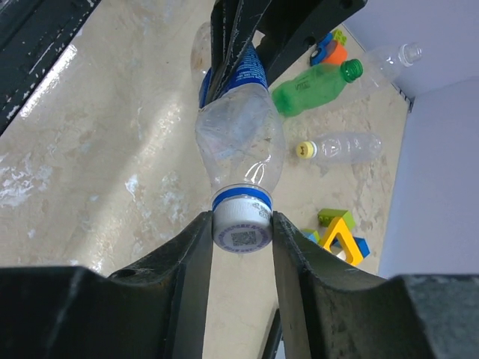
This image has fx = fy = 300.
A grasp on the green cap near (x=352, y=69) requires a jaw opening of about 2.9 centimeters.
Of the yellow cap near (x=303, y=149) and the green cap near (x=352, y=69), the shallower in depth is the green cap.
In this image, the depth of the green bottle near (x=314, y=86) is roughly 44.0 centimeters.
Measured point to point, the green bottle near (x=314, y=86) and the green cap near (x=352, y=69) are 5.8 centimeters apart.
